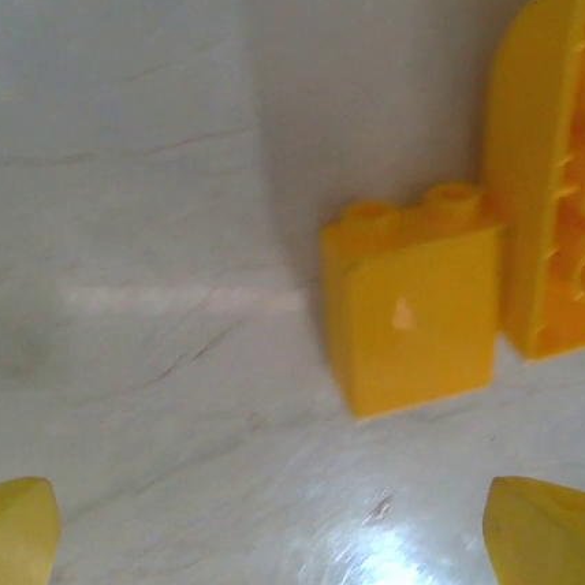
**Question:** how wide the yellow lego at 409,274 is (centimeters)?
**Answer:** About 3.2 cm.

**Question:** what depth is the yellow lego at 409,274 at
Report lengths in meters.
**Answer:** Estimated at 0.095 m.

